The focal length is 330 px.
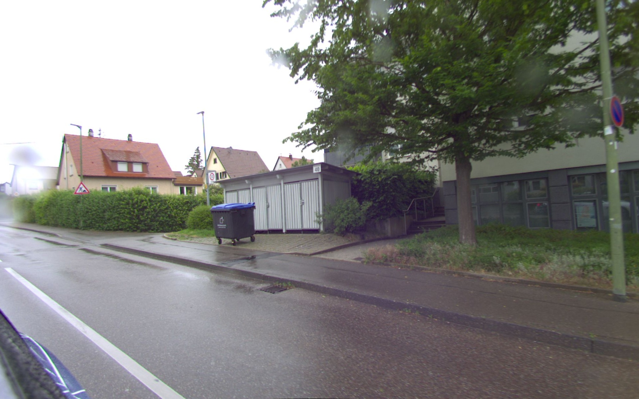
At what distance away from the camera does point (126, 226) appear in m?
19.3

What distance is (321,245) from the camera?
9.38 metres

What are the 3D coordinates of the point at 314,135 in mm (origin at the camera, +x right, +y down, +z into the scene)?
(-5, -1590, 8593)

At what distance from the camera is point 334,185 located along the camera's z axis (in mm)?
11497

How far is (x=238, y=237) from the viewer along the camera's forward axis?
34.8 feet

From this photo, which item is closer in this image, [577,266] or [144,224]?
[577,266]

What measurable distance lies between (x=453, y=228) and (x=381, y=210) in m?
2.65

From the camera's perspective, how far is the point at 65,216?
21.5 metres

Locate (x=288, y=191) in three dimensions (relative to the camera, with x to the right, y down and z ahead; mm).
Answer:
(-945, -238, 11893)

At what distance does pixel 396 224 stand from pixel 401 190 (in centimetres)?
131

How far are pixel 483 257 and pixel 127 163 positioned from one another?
138 feet

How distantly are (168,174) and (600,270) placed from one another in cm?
4463

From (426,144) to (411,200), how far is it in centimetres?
659

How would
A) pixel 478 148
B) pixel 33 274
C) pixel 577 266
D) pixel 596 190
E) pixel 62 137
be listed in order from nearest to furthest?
pixel 577 266, pixel 478 148, pixel 33 274, pixel 596 190, pixel 62 137

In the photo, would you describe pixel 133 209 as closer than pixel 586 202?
No

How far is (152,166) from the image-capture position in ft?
140

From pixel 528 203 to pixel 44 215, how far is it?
31.3 meters

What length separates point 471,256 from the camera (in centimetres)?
654

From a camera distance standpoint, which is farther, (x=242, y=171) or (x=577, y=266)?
(x=242, y=171)

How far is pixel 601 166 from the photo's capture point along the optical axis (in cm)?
915

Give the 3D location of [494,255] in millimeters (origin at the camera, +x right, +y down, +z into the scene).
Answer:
(3273, 1019, 6058)

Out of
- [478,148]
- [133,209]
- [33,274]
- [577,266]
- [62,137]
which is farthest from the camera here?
[62,137]

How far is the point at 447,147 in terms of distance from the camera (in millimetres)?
7722
